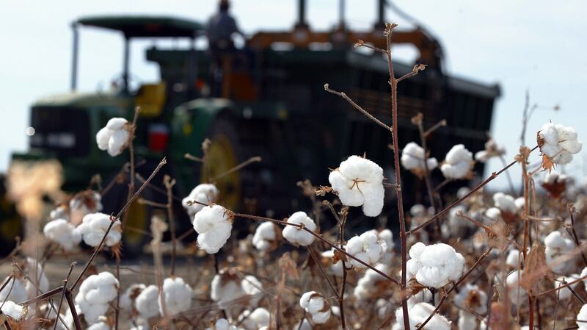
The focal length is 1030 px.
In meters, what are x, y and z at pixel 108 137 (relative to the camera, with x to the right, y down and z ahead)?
(-0.60, -0.09, 3.38)

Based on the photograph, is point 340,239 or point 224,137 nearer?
point 340,239

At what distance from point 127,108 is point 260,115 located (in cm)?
169

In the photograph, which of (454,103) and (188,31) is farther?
(454,103)

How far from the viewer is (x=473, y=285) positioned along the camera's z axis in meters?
3.87

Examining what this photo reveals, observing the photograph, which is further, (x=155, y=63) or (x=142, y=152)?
(x=155, y=63)

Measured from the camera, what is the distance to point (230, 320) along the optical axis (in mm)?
3688

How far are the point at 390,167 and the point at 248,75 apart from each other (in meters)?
3.07

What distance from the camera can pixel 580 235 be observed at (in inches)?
258

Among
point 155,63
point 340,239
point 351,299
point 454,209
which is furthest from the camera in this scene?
point 155,63

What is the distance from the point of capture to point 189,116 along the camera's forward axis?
11.7 meters

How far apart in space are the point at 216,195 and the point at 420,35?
40.8 feet

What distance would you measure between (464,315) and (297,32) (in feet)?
40.0

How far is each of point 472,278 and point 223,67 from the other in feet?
29.2

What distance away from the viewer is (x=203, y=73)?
14.4 metres

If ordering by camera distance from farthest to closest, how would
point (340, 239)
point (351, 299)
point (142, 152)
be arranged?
point (142, 152)
point (351, 299)
point (340, 239)

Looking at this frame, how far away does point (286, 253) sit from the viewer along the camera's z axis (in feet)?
8.49

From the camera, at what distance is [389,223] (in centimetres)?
1548

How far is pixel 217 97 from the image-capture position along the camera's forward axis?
42.8ft

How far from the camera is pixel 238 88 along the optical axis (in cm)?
1354

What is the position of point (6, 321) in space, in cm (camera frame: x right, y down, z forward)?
(-61, 33, 221)

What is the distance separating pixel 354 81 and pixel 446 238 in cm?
865

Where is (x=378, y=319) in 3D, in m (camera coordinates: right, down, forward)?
(0.37, 0.66, 4.45)
